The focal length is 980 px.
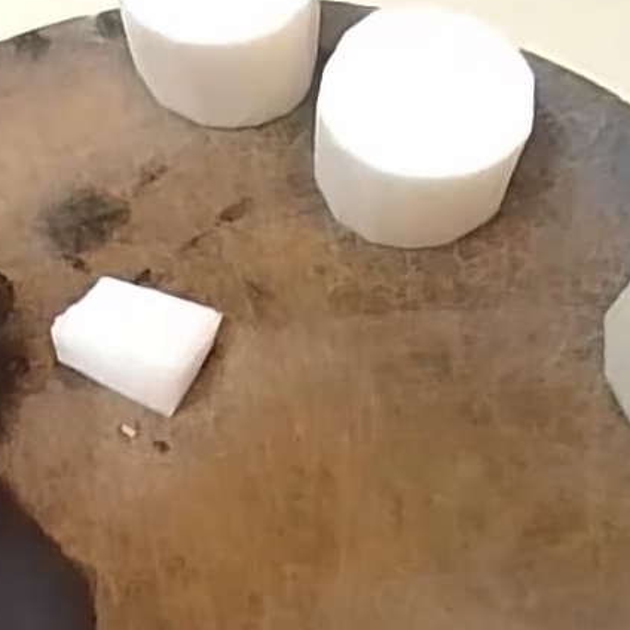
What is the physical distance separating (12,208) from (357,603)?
132 millimetres

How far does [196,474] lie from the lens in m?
0.224

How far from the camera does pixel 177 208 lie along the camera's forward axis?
25.6 cm

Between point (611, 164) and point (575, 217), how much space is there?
0.81 inches

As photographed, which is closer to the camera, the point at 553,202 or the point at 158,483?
the point at 158,483

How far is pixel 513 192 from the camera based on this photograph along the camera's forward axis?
263 millimetres

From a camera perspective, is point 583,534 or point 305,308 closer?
point 583,534

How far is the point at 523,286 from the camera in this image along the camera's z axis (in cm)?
24.9

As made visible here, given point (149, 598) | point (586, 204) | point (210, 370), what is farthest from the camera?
point (586, 204)

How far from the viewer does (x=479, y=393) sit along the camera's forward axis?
237 mm

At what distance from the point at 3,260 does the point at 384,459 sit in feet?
0.353

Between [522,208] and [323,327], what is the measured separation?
63 millimetres

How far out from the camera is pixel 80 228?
0.825 ft

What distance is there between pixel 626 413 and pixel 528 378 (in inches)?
0.93

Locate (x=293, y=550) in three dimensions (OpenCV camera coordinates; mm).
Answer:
(-5, 52, 218)

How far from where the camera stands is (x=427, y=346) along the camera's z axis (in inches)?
9.49

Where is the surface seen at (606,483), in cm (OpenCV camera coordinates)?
(6.6, 3.8, 22.6)

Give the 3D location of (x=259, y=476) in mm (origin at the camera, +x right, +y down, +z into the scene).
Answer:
(-13, 37, 224)

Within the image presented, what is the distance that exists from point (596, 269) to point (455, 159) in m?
0.053

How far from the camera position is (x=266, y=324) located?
9.51 inches

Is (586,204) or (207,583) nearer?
(207,583)

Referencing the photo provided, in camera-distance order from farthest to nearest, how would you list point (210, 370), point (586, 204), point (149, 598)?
1. point (586, 204)
2. point (210, 370)
3. point (149, 598)

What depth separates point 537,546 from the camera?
0.220 m
